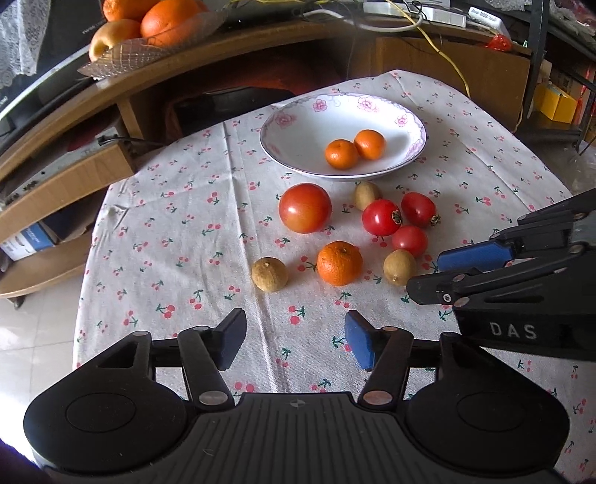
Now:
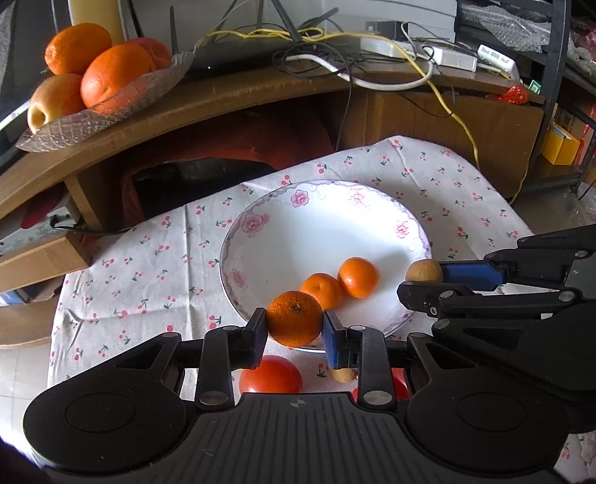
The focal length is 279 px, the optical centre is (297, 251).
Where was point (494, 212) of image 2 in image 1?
[482, 123]
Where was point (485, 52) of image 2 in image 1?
[475, 12]
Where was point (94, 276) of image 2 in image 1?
[139, 179]
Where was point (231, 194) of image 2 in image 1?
[262, 111]
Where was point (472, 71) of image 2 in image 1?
[462, 27]
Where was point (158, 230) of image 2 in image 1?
[199, 139]
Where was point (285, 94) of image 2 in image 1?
[304, 33]
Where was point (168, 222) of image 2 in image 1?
[208, 134]
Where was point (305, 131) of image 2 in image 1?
[319, 75]
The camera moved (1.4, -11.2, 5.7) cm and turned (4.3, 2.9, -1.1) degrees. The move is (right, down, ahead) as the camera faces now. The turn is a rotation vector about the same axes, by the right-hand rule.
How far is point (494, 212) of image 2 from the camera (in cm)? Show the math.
Same point in image 1: (482, 123)
Lens distortion: too large to triangulate
Depth by eye ~ 28.8 cm
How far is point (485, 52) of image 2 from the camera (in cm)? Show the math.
Same point in image 1: (475, 12)
Lens distortion: too large to triangulate
Depth by eye ~ 40.2 cm
